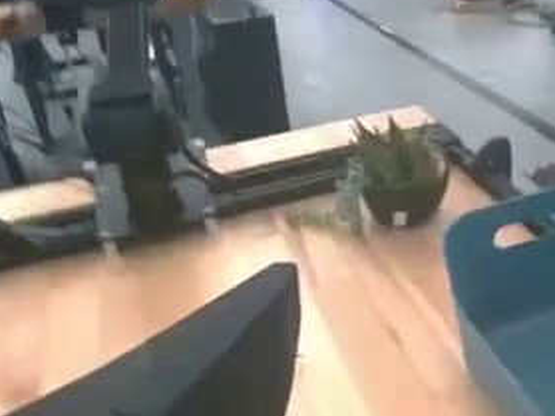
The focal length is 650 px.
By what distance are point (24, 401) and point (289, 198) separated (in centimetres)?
34.2

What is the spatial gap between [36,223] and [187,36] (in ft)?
4.561

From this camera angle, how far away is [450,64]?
11.538 ft

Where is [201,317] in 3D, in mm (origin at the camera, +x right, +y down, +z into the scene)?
(-9, 14, 86)

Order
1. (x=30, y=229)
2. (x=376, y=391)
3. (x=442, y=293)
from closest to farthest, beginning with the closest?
(x=376, y=391), (x=442, y=293), (x=30, y=229)

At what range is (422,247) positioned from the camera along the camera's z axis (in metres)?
0.658

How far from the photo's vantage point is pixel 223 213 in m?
0.760

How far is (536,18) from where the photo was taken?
4.043 m

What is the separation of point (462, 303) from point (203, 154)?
1.524 feet

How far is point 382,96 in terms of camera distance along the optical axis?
10.622 ft

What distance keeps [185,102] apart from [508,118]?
1.544m

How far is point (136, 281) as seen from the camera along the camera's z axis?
2.238ft

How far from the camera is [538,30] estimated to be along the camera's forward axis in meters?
3.856

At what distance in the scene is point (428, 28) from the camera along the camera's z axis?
13.495 feet

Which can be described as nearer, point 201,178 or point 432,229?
point 432,229

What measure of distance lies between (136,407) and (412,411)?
1.487 ft

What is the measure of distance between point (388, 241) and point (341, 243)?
0.051m

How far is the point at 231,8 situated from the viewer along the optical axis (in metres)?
2.683

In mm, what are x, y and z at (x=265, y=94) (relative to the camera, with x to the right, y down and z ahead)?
(-39, -471, 2715)

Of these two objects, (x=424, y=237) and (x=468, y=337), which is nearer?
(x=468, y=337)

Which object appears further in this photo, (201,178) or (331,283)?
(201,178)

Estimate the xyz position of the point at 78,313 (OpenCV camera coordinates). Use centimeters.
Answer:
(-18.2, 9.9, 64.9)

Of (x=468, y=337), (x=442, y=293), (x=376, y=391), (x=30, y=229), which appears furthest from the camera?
(x=30, y=229)
